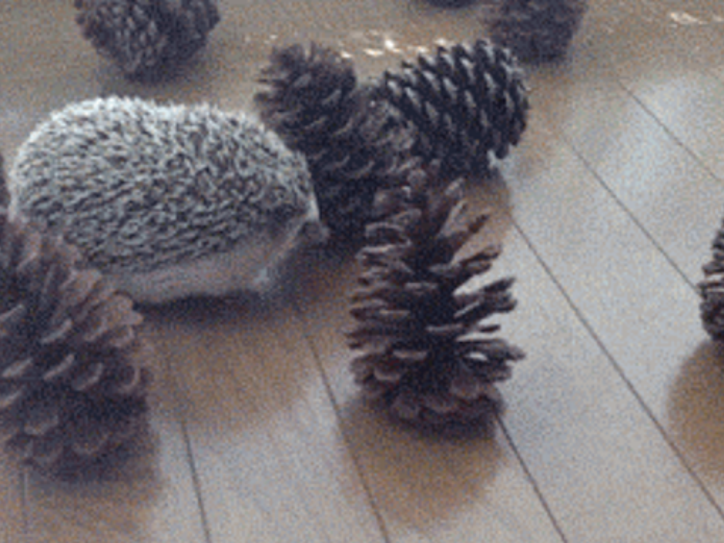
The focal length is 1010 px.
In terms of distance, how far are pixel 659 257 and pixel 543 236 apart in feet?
0.25

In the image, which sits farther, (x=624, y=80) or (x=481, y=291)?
(x=624, y=80)

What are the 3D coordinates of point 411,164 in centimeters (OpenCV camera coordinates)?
(3, -7, 63)

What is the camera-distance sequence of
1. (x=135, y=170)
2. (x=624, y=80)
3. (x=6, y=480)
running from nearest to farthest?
(x=6, y=480), (x=135, y=170), (x=624, y=80)

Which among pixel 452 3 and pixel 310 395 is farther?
pixel 452 3

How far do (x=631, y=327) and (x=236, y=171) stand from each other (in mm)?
240

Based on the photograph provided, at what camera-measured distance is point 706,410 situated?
20.2 inches

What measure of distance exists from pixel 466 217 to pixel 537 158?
0.24m

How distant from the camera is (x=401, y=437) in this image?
509mm

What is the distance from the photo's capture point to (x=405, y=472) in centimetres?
49

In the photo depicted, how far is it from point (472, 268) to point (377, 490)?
0.39 feet

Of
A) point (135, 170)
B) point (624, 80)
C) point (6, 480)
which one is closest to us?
point (6, 480)

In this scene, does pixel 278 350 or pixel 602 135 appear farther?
pixel 602 135

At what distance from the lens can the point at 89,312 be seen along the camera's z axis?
1.60 feet

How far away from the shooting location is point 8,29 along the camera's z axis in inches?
18.7

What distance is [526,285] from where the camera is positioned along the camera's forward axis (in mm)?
607

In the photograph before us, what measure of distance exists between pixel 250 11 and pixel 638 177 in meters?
0.27

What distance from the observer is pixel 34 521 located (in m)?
0.46

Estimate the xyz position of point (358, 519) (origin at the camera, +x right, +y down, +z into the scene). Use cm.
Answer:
(0, 11, 46)

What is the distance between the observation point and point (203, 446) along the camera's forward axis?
503mm

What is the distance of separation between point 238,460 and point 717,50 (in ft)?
1.18

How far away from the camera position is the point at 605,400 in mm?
524

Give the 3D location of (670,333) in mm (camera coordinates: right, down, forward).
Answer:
(170, 34, 561)
